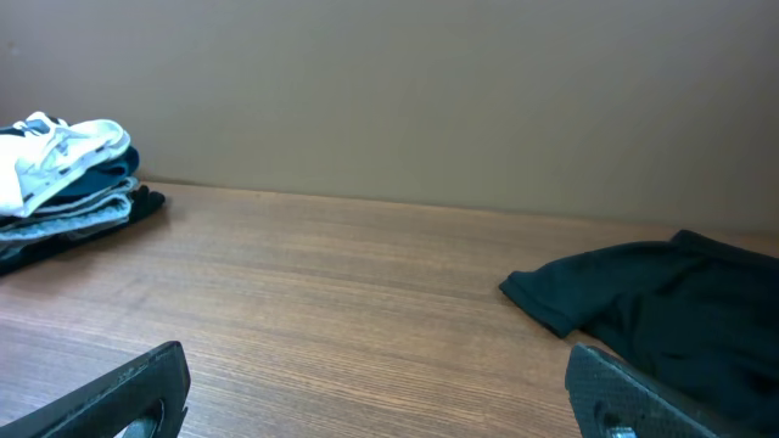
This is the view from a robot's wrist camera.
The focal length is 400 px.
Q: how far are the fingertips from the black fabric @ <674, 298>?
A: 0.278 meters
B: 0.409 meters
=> B
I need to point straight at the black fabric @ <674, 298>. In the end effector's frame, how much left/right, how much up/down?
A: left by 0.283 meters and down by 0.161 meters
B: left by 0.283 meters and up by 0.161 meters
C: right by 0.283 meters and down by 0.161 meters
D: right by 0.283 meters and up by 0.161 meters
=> C
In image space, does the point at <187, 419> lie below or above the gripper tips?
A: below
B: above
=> A
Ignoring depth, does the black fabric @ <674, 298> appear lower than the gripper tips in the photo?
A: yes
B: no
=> B
